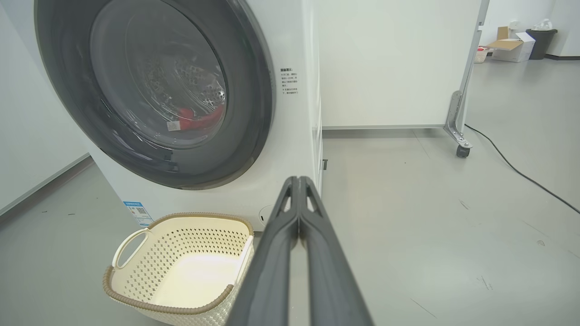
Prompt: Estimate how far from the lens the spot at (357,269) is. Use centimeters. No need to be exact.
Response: 52

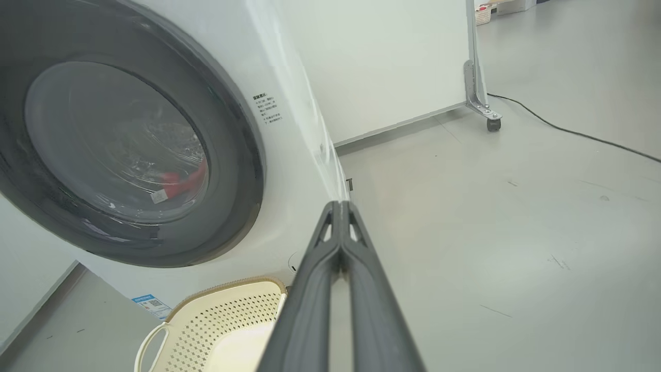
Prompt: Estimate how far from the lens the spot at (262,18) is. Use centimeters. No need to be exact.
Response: 33

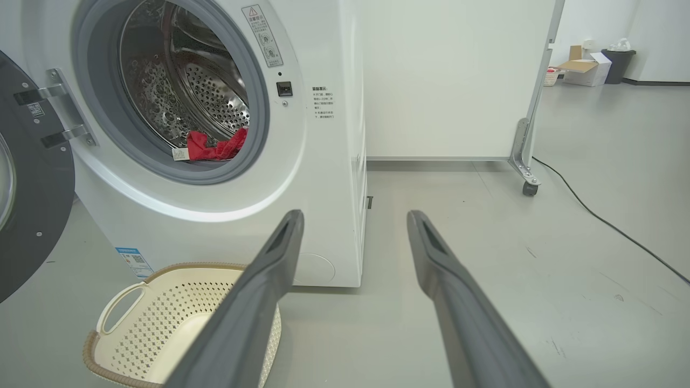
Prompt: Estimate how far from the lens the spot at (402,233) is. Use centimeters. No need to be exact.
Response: 76

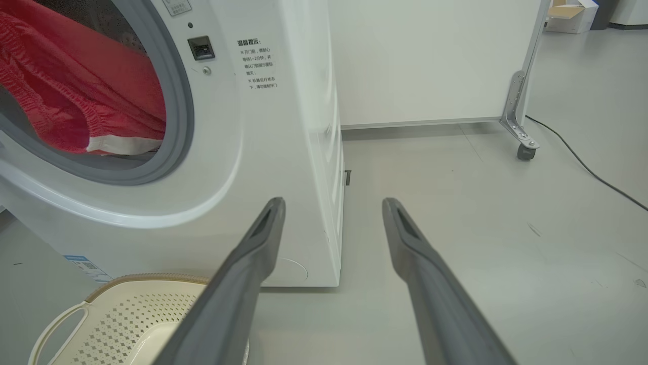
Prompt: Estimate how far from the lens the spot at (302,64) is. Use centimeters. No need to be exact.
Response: 25

